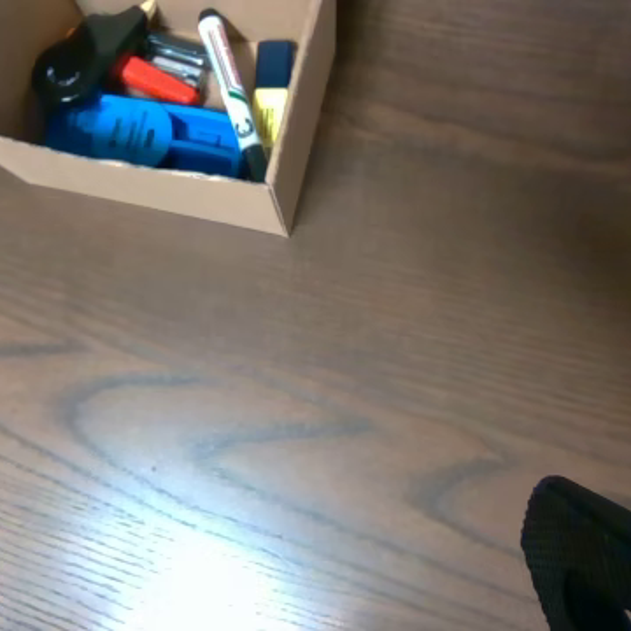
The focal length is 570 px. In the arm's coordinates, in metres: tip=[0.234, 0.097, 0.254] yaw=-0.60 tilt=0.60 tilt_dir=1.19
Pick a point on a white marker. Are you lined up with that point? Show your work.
White marker: pixel (218, 58)
Spot straight below the gripper: (314, 432)
Gap right in the image: about -0.057 m
Gap up in the image: about 0.235 m
Image right, in the arm's axes = (cos(yaw), sin(yaw)) = (cos(-0.60), sin(-0.60)) = (0.825, -0.565)
Image up, in the arm's axes = (-sin(yaw), cos(yaw)) = (0.565, 0.825)
Move = gap right * image right + gap up * image up = -0.057 * (0.825, -0.565) + 0.235 * (0.565, 0.825) = (0.086, 0.226) m
Target = tip + move = (0.234, 0.097) + (0.086, 0.226) = (0.320, 0.323) m
Distance to move = sqrt(0.086^2 + 0.226^2) = 0.242 m
Lined up (within 0.02 m)? 0.242 >= 0.02, so no
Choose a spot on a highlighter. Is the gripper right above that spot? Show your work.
Highlighter: pixel (277, 51)
Spot straight below the gripper: (314, 432)
Gap right in the image: about -0.021 m
Gap up in the image: about 0.246 m
Image right, in the arm's axes = (cos(yaw), sin(yaw)) = (cos(-0.60), sin(-0.60)) = (0.825, -0.565)
Image up, in the arm's axes = (-sin(yaw), cos(yaw)) = (0.565, 0.825)
Move = gap right * image right + gap up * image up = -0.021 * (0.825, -0.565) + 0.246 * (0.565, 0.825) = (0.122, 0.215) m
Target = tip + move = (0.234, 0.097) + (0.122, 0.215) = (0.356, 0.312) m
Distance to move = sqrt(0.122^2 + 0.215^2) = 0.247 m
Lined up (within 0.02 m)? 0.247 >= 0.02, so no
